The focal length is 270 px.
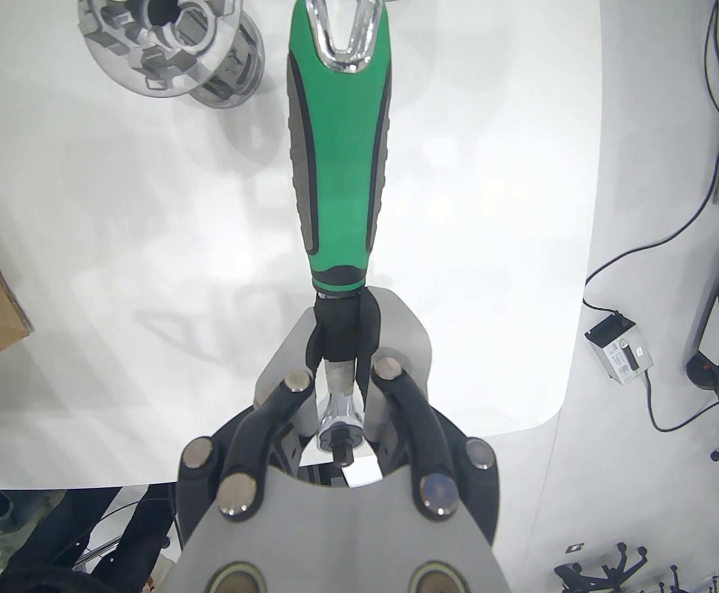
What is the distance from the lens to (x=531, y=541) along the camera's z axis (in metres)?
1.30

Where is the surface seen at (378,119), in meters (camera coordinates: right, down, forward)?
(0.007, -0.047, 0.067)

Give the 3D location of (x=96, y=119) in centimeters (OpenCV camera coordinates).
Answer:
(-14.1, -10.2, 13.5)

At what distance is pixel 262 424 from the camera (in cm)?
7.1

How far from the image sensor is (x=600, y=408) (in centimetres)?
104.8

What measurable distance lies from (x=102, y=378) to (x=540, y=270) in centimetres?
34.4

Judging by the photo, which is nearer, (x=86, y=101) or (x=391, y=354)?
(x=391, y=354)

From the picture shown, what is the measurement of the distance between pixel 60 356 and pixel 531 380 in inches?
15.00

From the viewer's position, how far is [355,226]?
82 mm

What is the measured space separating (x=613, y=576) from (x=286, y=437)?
2.32m

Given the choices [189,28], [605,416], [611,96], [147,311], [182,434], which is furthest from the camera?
[605,416]

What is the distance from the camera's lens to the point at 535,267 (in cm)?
17.2

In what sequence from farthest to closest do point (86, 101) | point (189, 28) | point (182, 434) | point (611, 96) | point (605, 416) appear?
1. point (605, 416)
2. point (611, 96)
3. point (182, 434)
4. point (86, 101)
5. point (189, 28)

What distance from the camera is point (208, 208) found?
0.519 ft

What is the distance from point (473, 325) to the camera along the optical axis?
0.632ft

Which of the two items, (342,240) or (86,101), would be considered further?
(86,101)

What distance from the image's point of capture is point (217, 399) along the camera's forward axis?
0.741ft

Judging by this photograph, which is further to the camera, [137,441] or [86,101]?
[137,441]

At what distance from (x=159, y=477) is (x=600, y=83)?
469 mm

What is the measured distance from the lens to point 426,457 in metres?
0.06

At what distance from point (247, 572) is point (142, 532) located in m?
1.03

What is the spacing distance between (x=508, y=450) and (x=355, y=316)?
1.39 m

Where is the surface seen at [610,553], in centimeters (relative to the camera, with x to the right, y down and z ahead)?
(141.3, 135.7, 129.9)
